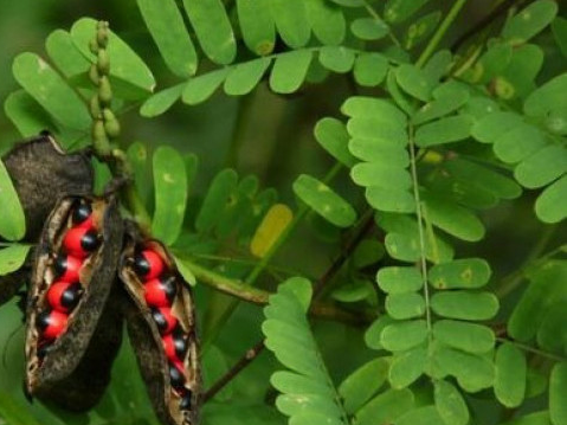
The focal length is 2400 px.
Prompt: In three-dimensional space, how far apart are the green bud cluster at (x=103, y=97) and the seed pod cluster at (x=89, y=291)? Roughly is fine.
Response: 3 cm

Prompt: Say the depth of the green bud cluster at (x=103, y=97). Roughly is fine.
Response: 34 cm

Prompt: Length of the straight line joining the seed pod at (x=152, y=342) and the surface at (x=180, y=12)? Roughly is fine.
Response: 6 cm

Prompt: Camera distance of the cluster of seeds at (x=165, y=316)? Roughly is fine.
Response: 33 cm

